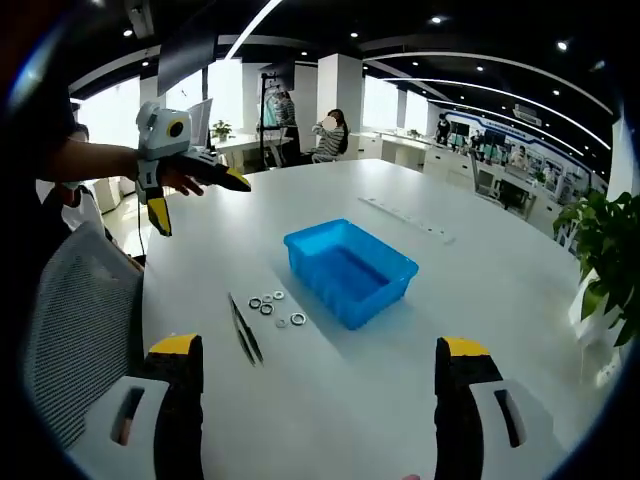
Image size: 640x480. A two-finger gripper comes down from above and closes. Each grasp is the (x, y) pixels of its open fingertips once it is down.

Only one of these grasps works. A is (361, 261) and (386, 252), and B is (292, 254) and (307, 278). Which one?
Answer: A

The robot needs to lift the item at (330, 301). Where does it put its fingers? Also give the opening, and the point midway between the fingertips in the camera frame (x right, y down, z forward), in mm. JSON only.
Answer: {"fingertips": [[283, 274], [326, 268]], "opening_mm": 62, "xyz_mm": [-22, 38, 294]}

